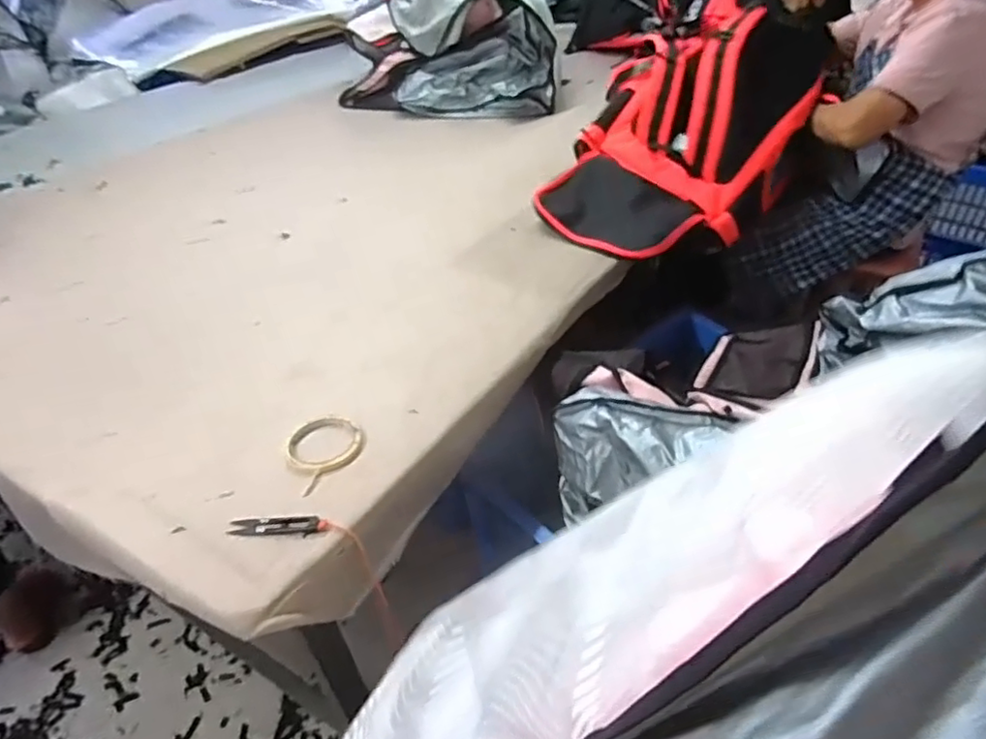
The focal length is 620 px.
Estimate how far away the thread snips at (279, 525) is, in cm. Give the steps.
Edge pixels: (228, 527), (331, 526)
Physical size ≈ 11.2 cm
Size in the image = √((331 - 228)² + (527 - 526)²) = 103 px
Depth = focal length · physical size / size in the image = 620 · 11.2 / 103 = 67.4 cm
